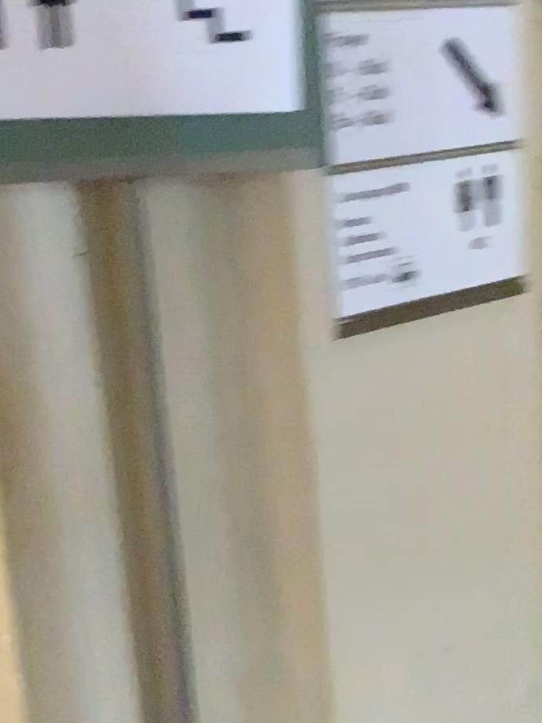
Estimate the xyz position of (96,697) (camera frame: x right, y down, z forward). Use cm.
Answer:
(-28, 55, 206)

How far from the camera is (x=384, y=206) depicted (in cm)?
190

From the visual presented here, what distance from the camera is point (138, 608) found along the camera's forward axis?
2045mm

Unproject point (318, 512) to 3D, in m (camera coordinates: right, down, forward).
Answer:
(0.07, 0.22, 1.88)

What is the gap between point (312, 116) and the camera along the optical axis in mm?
1551

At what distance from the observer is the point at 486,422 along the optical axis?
210 cm

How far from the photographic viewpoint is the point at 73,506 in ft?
6.51

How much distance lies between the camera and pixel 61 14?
1.54m

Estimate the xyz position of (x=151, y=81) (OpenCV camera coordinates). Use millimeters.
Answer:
(-141, -330, 1532)

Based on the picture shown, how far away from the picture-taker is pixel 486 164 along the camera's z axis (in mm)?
2029

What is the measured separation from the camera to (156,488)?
1.82 metres

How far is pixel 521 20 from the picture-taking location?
2.09 m

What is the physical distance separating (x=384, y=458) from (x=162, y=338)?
0.38 m
